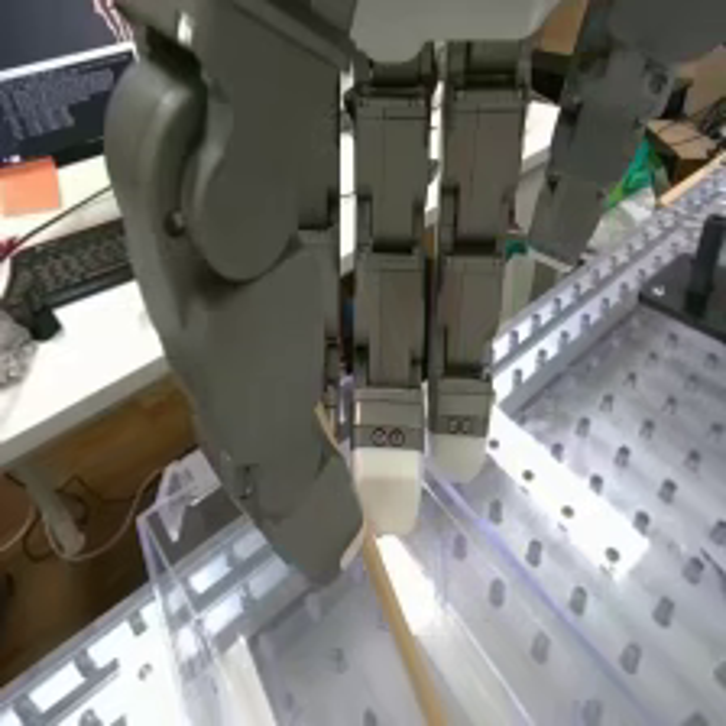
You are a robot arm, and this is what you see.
- dist the monitor at (63, 118) to the spot at (286, 614) (centimetres): 75.8
- Distance (the black keyboard at (72, 273), the spot at (503, 439)) (centimetres): 61.6
- spatial distance the spot at (565, 286) to the spot at (121, 688) (centimetres): 35.7
- the black keyboard at (72, 273) range from camera (centimetres): 61.4
- lens-to-spot at (565, 286) distance (centimetres): 36.6
- the spot at (533, 552) depth (centimetres): 21.6
- camera range to the monitor at (63, 118) (centimetres): 69.6
- more distant: the spot at (121, 688) or the spot at (503, 439): spot at (503, 439)
